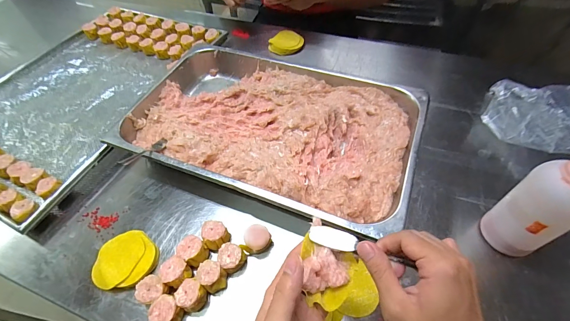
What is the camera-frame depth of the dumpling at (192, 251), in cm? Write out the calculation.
Edges: (183, 238), (207, 258)
Actual span across the line of sight ~ 4.8 cm
Apparent span = sqrt((207 - 183)**2 + (258 - 238)**2) = 31 px
Focal length ~ 290 px
Distance from the camera = focal length * actual span / apparent span = 290 * 4.8 / 31 = 44.9 cm
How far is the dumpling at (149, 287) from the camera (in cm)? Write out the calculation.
Edges: (135, 298), (161, 281)
Actual span across the line of sight ~ 4.3 cm
Apparent span = sqrt((161 - 135)**2 + (298 - 281)**2) = 31 px
Distance from the camera = focal length * actual span / apparent span = 290 * 4.3 / 31 = 40.2 cm
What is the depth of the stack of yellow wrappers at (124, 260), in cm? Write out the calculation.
Edges: (92, 283), (151, 239)
Actual span across the line of sight ~ 11.0 cm
Apparent span = sqrt((151 - 92)**2 + (283 - 239)**2) = 74 px
Distance from the camera = focal length * actual span / apparent span = 290 * 11.0 / 74 = 43.1 cm
